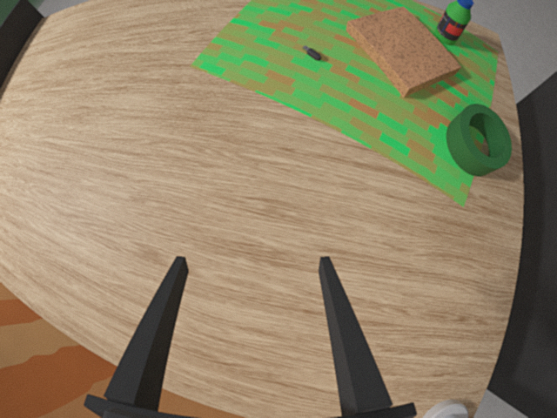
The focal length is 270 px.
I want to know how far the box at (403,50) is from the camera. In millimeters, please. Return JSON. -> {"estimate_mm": 376}
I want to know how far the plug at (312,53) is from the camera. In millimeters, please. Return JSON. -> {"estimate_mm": 402}
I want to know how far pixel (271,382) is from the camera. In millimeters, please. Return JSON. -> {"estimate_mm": 339}
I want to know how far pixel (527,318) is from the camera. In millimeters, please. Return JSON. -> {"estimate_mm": 442}
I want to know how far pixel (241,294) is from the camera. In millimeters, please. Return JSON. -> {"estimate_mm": 363}
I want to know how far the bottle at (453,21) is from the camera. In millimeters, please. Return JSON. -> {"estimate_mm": 341}
